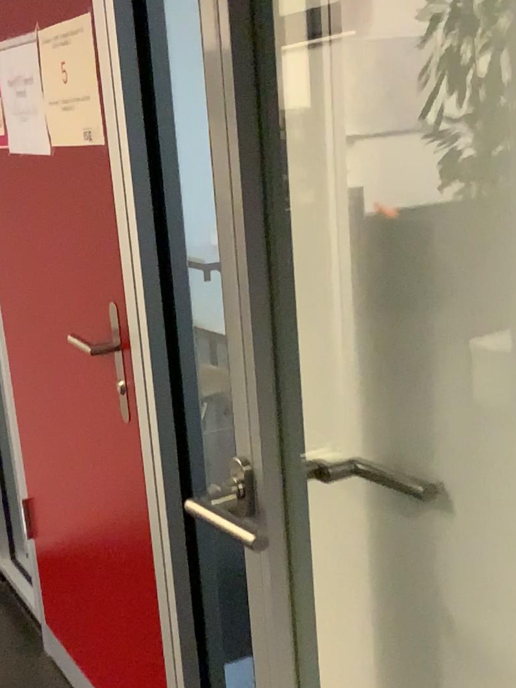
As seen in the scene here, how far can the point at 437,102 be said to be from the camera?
990 mm

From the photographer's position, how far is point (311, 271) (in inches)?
49.2

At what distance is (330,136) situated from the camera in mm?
1172

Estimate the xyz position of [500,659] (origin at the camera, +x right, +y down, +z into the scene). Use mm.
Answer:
(244, 318, 1033)

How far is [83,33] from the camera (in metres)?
1.82

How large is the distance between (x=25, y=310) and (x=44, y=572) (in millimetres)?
665

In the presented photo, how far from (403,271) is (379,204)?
8 centimetres

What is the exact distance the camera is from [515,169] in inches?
35.7

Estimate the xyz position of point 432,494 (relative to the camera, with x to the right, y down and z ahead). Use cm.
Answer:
(19, 16, 110)

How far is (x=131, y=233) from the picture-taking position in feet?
5.81

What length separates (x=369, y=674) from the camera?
125 cm

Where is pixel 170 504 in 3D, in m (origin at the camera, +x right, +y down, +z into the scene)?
(-0.15, 0.28, 1.80)

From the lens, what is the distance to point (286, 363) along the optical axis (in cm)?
106

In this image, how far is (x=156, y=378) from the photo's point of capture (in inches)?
69.5
